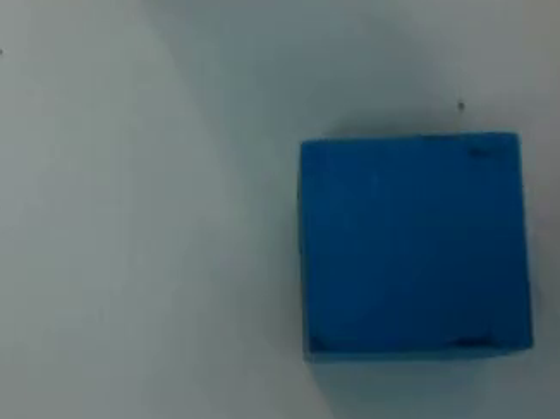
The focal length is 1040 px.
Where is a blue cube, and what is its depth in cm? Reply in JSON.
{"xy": [413, 220], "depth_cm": 23.0}
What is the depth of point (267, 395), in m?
0.278
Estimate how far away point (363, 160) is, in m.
0.234
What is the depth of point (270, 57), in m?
0.290
